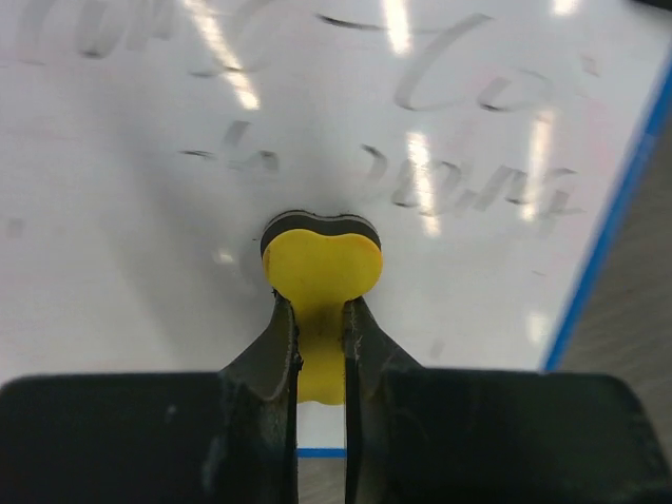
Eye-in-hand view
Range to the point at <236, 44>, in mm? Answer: 121 mm
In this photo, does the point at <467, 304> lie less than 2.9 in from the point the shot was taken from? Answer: No
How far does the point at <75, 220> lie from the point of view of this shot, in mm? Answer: 138 mm
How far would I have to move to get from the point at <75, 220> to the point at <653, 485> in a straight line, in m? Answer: 0.158 m
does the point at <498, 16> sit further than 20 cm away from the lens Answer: No
